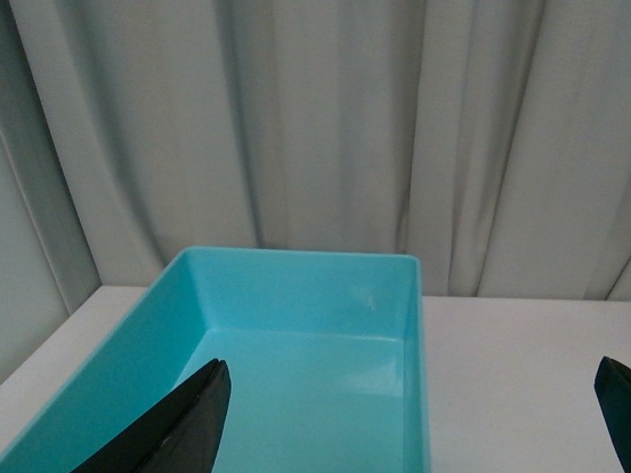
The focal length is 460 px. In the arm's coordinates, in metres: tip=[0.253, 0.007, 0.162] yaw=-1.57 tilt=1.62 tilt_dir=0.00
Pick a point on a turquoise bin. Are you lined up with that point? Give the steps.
Turquoise bin: pixel (418, 328)
Where the gripper would land if lowered vertically: below the picture
Offset right in the picture: about 0.035 m
Offset up in the picture: about 0.205 m
Picture right, in the arm's axes = (cos(yaw), sin(yaw)) = (cos(-1.57), sin(-1.57)) = (0.001, -1.000)
Picture up, in the arm's axes = (-sin(yaw), cos(yaw)) = (1.000, 0.001)
Move = offset right * picture right + offset up * picture up = 0.035 * (0.001, -1.000) + 0.205 * (1.000, 0.001) = (0.205, -0.035) m
Goal = tip + move = (0.253, 0.007) + (0.205, -0.035) = (0.458, -0.028) m
Length of the move = sqrt(0.205^2 + (-0.035)^2) = 0.208 m
Lined up (within 0.02 m)? 0.208 >= 0.02, so no
